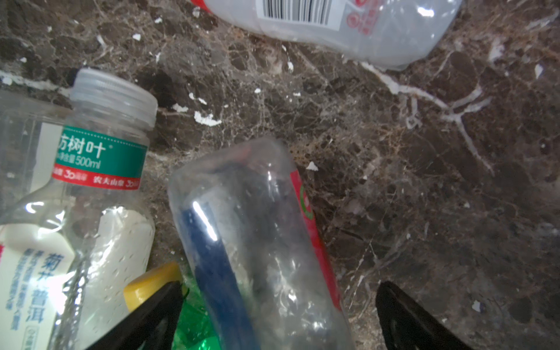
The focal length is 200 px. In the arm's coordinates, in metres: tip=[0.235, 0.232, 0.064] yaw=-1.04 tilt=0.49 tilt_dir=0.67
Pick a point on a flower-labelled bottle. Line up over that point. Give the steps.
Flower-labelled bottle: pixel (76, 232)
Where the gripper would land: (275, 293)
Gap right in the picture ≈ -0.099 m
Gap up in the picture ≈ 0.027 m
Picture right, in the arm's axes = (cos(yaw), sin(yaw)) = (cos(-1.04), sin(-1.04)) = (0.506, -0.862)
Picture up, in the arm's axes = (-sin(yaw), cos(yaw)) = (0.862, 0.506)
Move = gap right × picture right + gap up × picture up = -0.099 × (0.506, -0.862) + 0.027 × (0.862, 0.506) = (-0.027, 0.099) m
New position = tip + move = (0.235, 0.232) + (-0.027, 0.099) = (0.208, 0.331) m
Length of the move = √((-0.027)² + 0.099²) = 0.103 m
Lined up before moving (within 0.02 m)? 0.103 ≥ 0.02, so no
